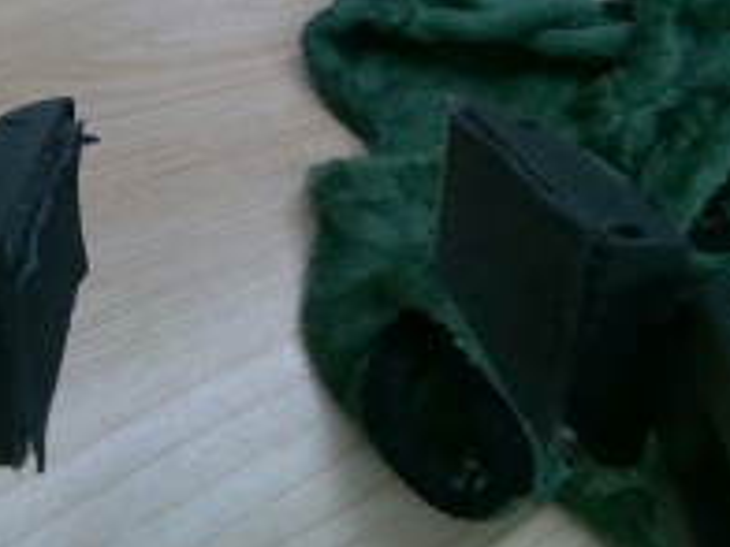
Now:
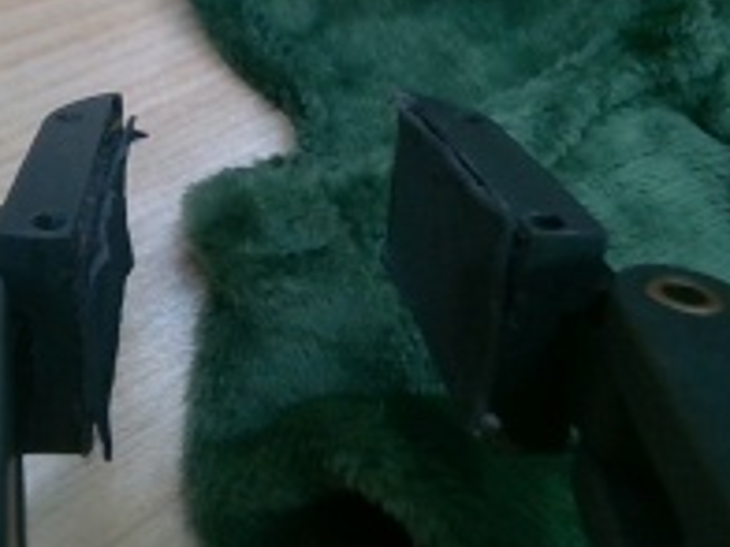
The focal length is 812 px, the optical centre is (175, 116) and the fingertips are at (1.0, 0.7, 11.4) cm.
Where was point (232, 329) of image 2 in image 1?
[332, 239]
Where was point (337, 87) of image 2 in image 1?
[395, 123]
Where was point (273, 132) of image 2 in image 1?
[355, 149]
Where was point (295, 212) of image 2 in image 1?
[372, 178]
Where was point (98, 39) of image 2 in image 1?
[251, 88]
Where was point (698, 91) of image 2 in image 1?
[608, 142]
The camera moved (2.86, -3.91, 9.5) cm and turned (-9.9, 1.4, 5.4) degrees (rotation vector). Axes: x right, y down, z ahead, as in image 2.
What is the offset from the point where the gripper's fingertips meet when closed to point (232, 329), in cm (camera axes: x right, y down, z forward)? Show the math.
Match in image 1: (332, 239)
Lens distortion: small
With the camera's turn undone = (332, 239) rotated by (9.9, -1.4, -5.4) degrees = (314, 84)
Parallax in y = 84 - 329 = -245 px
Pixels from centre = 84 - 116 = -32 px
Depth = (focal length × move down - pixels from centre × move ahead) / parallax = (812 × (-3.91) - (-32) × 9.5) / (-245) = (-3174.92 - (-304)) / (-245) = -2870.92 / (-245) = 11.7 cm
Right of the camera = (x - centre x) × depth / focal length = (232 - 175) × 11.7 / 812 = 0.8 cm
Down from the camera = (y - centre y) × depth / focal length = (329 - 116) × 11.7 / 812 = 3.1 cm
From the fingertips = (right, down, depth) - fingertips = (0.8, 3.1, 11.7) - (1.0, 0.7, 11.4) = (-0.2, 2.4, 0.3) cm
Between the fingers? no
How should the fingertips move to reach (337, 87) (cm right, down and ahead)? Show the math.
Match in image 1: (395, 123)
Lens distortion: small
With the camera's turn undone = (395, 123) rotated by (9.9, -1.4, -5.4) degrees = (370, -38)
Parallax in y = -38 - 87 = -125 px
Pixels from centre = -38 - 116 = -154 px
Depth = (focal length × move down - pixels from centre × move ahead) / parallax = (812 × (-3.91) - (-154) × 9.5) / (-125) = (-3174.92 - (-1463)) / (-125) = -1711.92 / (-125) = 13.7 cm
Right of the camera = (x - centre x) × depth / focal length = (337 - 175) × 13.7 / 812 = 2.7 cm
Down from the camera = (y - centre y) × depth / focal length = (87 - 116) × 13.7 / 812 = -0.5 cm
From the fingertips = (right, down, depth) - fingertips = (2.7, -0.5, 13.7) - (1.0, 0.7, 11.4) = (1.7, -1.2, 2.3) cm
Between the fingers? no
